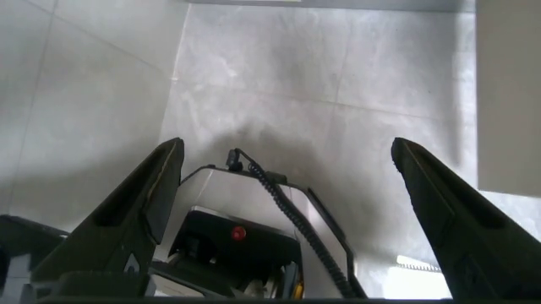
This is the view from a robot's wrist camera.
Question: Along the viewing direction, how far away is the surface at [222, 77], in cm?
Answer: ~90.5 centimetres

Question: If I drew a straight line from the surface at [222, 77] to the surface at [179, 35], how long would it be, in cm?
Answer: ~22.7 centimetres

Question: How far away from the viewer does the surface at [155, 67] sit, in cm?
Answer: ~88.4 centimetres

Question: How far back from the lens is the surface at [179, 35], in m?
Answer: ~0.950 metres

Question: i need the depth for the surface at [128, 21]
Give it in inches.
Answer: ~30.1 inches

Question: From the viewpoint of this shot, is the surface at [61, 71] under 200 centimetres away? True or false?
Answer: True

